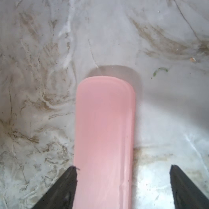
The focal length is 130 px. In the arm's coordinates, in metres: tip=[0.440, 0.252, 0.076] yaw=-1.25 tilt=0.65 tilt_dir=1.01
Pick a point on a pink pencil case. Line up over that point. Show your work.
Pink pencil case: pixel (104, 123)
Spot straight below the gripper: (147, 147)
Gap right in the image: about -0.046 m
Gap up in the image: about 0.024 m
Image right, in the arm's axes = (cos(yaw), sin(yaw)) = (cos(-1.25), sin(-1.25)) = (0.315, -0.949)
Image up, in the arm's axes = (-sin(yaw), cos(yaw)) = (0.949, 0.315)
Move = gap right * image right + gap up * image up = -0.046 * (0.315, -0.949) + 0.024 * (0.949, 0.315) = (0.008, 0.051) m
Goal = tip + move = (0.440, 0.252) + (0.008, 0.051) = (0.448, 0.303) m
Distance to move = sqrt(0.008^2 + 0.051^2) = 0.052 m
Lined up already (within 0.02 m)? 0.052 >= 0.02, so no
